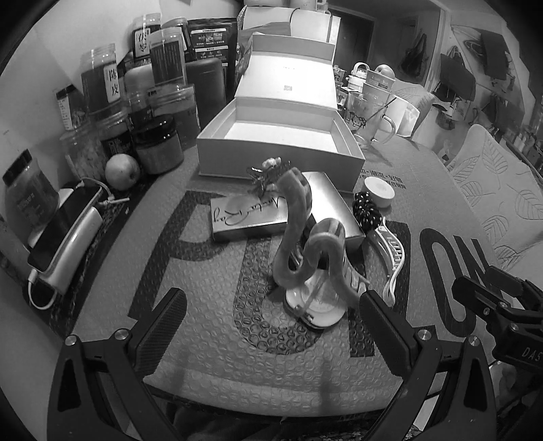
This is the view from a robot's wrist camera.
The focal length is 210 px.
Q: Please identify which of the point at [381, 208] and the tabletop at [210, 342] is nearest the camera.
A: The tabletop at [210, 342]
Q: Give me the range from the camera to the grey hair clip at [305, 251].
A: 16 cm
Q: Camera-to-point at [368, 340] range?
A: 15 cm
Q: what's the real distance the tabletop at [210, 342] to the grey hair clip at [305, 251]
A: 10 cm
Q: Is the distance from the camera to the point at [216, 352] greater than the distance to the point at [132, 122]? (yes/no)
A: No
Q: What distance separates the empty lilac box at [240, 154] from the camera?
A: 25 cm
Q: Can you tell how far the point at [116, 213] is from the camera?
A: 23 cm
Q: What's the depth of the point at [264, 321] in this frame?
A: 16 cm
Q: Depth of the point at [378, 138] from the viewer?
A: 44 cm
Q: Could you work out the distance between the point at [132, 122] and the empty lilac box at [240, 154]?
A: 21 cm
